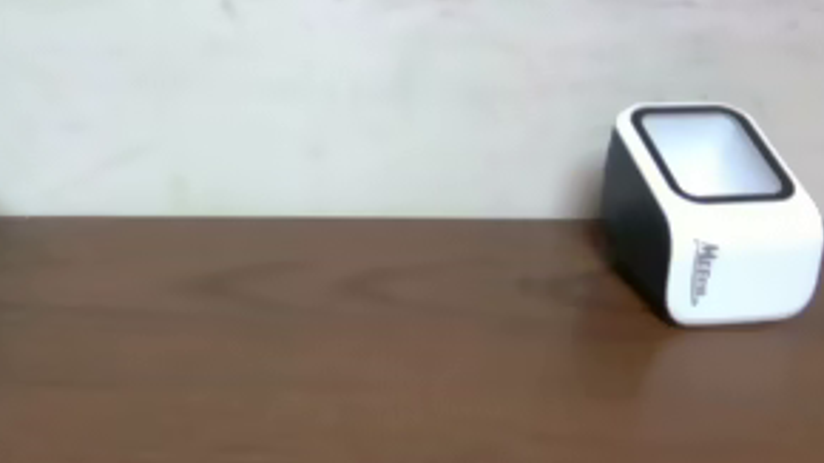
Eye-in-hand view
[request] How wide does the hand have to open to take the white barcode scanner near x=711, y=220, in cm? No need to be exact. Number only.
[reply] 12
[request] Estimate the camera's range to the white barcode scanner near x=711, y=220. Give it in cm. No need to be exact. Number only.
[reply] 47
